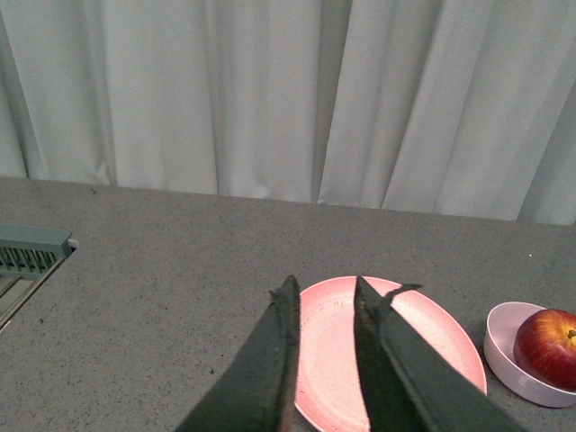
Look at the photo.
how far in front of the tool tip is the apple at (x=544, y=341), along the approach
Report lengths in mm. 180 mm
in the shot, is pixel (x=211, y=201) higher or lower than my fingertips higher
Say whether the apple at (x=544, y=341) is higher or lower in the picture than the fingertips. lower
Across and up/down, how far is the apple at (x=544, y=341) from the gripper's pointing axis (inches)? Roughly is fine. right: 10 in, then down: 9 in
